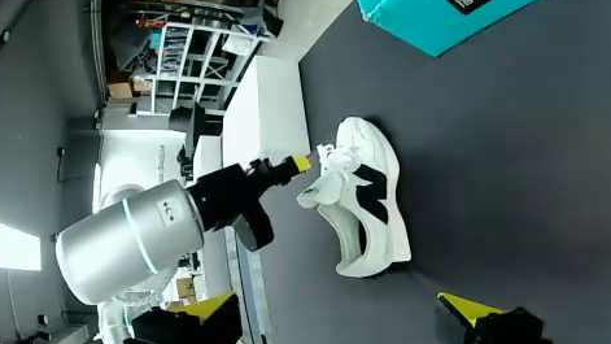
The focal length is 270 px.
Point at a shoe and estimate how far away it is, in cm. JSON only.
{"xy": [354, 190], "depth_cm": 43.3}
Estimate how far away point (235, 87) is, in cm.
402.5
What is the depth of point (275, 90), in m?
0.676
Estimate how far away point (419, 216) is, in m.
0.430
